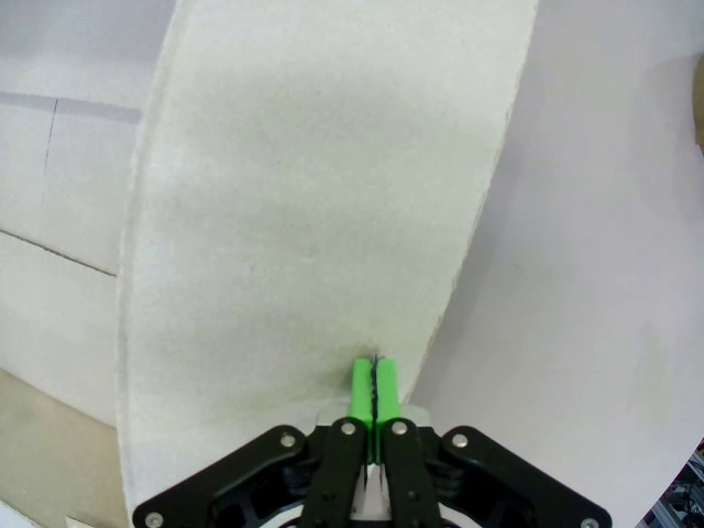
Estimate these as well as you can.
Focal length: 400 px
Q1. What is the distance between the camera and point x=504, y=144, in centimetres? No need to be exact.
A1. 19 cm

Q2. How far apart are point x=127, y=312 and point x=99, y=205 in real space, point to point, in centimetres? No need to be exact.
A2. 13 cm

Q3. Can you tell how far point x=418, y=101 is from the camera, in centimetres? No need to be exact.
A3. 11 cm

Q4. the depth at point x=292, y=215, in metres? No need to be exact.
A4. 0.11 m

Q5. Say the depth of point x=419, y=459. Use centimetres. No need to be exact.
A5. 9 cm

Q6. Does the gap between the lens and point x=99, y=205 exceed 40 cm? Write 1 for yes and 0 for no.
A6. 0

